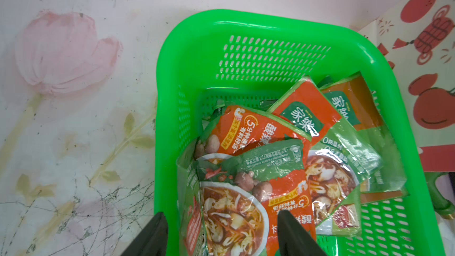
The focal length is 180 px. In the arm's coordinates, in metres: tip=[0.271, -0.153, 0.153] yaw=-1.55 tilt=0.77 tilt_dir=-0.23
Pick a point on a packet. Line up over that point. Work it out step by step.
Packet: pixel (254, 185)
Going straight down, the gripper lands at: (202, 199)
Gap right in the picture ~ 0.047 m
Gap up in the picture ~ 0.012 m
Picture right, in the arm's axes = (cos(yaw), sin(yaw)) = (cos(-1.55), sin(-1.55)) = (0.021, -1.000)
Picture up, in the arm's axes = (-sin(yaw), cos(yaw)) = (1.000, 0.021)
Move = gap right * picture right + gap up * picture up = 0.047 * (0.021, -1.000) + 0.012 * (1.000, 0.021) = (0.013, -0.047) m
Target = tip + move = (0.271, -0.153) + (0.013, -0.047) = (0.284, -0.200) m
Length of the move = sqrt(0.013**2 + (-0.047)**2) = 0.049 m
Already lined up (within 0.02 m)? 0.049 >= 0.02, so no
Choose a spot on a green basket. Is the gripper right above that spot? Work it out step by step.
Green basket: pixel (237, 56)
Going straight down, the gripper lands at: (202, 199)
Gap right in the picture ~ 0.036 m
Gap up in the picture ~ 0.147 m
Picture right, in the arm's axes = (cos(yaw), sin(yaw)) = (cos(-1.55), sin(-1.55)) = (0.021, -1.000)
Picture up, in the arm's axes = (-sin(yaw), cos(yaw)) = (1.000, 0.021)
Move = gap right * picture right + gap up * picture up = 0.036 * (0.021, -1.000) + 0.147 * (1.000, 0.021) = (0.148, -0.033) m
Target = tip + move = (0.271, -0.153) + (0.148, -0.033) = (0.419, -0.186) m
Length of the move = sqrt(0.148**2 + (-0.033)**2) = 0.152 m
Lined up (within 0.02 m)? 0.152 >= 0.02, so no
